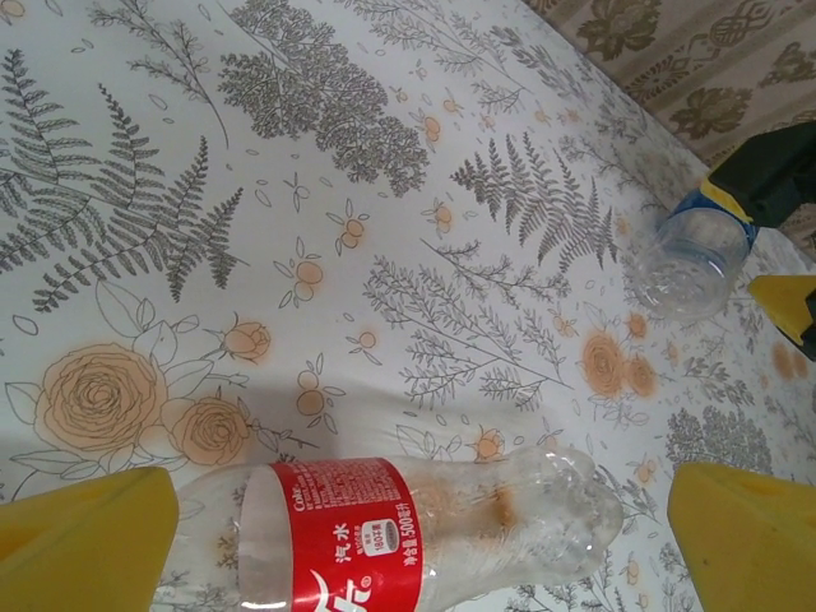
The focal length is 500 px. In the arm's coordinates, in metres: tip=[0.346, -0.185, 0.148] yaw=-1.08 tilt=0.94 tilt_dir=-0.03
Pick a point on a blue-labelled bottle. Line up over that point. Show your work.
Blue-labelled bottle: pixel (695, 255)
Going straight down, the gripper lands at: (271, 483)
Gap right in the picture ≈ 0.317 m
Gap up in the picture ≈ 0.158 m
Picture right, in the arm's axes = (cos(yaw), sin(yaw)) = (cos(-1.08), sin(-1.08)) = (0.471, -0.882)
Picture up, in the arm's axes = (-sin(yaw), cos(yaw)) = (0.882, 0.471)
Move = gap right * picture right + gap up * picture up = 0.317 * (0.471, -0.882) + 0.158 * (0.882, 0.471) = (0.289, -0.205) m
New position = tip + move = (0.346, -0.185) + (0.289, -0.205) = (0.635, -0.390) m
Length of the move = sqrt(0.289^2 + (-0.205)^2) = 0.354 m
Lined up before the move (within 0.02 m)? 0.354 >= 0.02, so no
